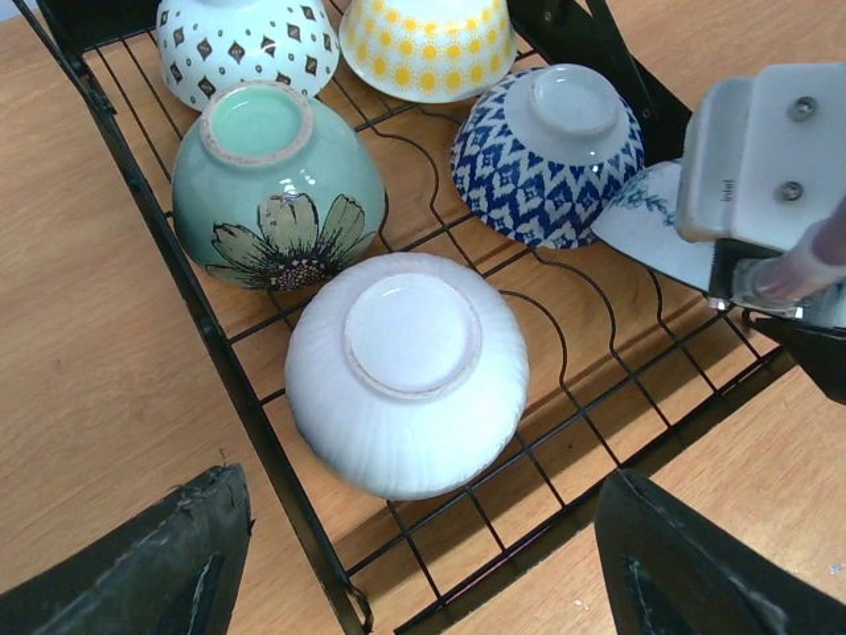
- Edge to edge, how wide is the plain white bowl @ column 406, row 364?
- approximately 0.104m
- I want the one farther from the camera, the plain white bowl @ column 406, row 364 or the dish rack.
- the dish rack
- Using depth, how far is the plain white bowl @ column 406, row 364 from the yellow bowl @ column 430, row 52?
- approximately 0.212m
